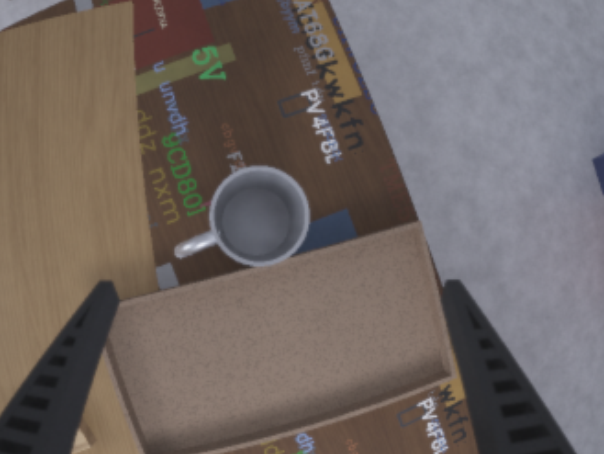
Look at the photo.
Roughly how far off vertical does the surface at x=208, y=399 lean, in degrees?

90°

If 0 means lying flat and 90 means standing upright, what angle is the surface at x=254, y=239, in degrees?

0°

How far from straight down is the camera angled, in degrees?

7°

